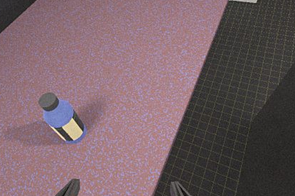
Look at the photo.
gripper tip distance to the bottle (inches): 9.7
